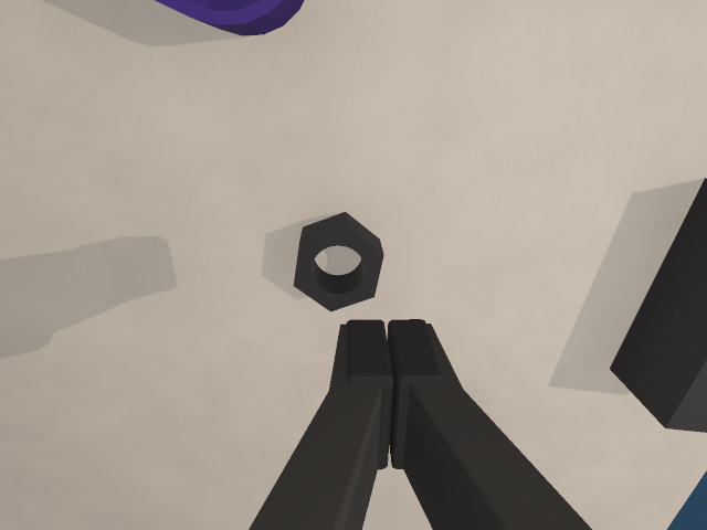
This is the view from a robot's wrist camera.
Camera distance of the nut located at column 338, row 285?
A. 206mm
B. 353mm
A

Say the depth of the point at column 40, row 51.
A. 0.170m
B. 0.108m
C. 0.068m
A

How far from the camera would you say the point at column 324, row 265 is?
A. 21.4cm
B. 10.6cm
A

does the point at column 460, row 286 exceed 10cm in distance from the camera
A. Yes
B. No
A

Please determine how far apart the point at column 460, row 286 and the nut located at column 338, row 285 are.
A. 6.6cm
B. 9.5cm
A

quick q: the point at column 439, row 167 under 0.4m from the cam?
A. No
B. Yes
B

